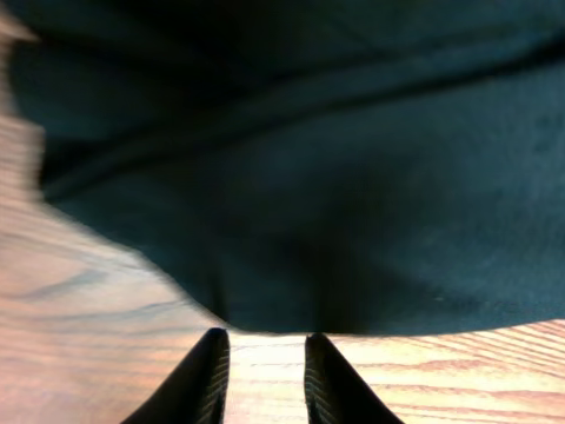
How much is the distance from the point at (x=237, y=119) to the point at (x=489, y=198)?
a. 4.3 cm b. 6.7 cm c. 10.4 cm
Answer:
b
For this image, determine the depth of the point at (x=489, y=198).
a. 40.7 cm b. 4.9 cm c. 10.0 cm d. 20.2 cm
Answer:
c
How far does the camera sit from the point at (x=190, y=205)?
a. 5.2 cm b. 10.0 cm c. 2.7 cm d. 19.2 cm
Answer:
b
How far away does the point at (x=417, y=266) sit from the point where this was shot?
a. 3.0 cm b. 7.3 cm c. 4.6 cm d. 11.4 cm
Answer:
d
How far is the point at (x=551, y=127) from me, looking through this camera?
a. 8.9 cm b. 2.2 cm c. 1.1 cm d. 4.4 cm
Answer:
a
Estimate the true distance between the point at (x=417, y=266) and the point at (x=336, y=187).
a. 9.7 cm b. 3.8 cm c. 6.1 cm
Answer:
b
